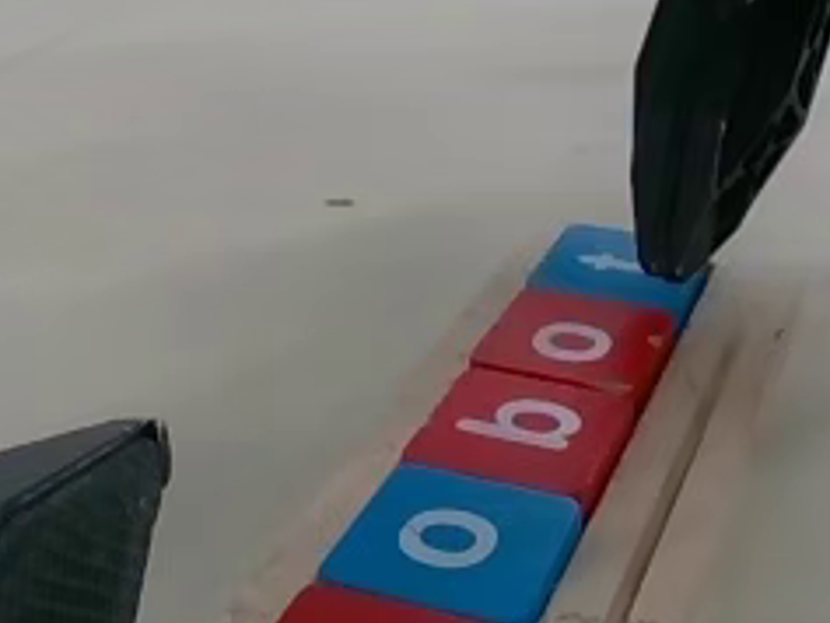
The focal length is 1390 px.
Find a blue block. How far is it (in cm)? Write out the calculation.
Position in the image: (443, 540)
Edge pixels: (359, 515), (561, 573)
Apparent size = √((561 − 359)² + (573 − 515)²) = 210 px
Actual size ≈ 3.5 cm
Depth = focal length × actual size / apparent size = 1390 × 3.5 / 210 = 23.2 cm
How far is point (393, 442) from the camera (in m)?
0.25
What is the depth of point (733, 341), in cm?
28.8
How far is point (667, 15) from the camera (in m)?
0.27
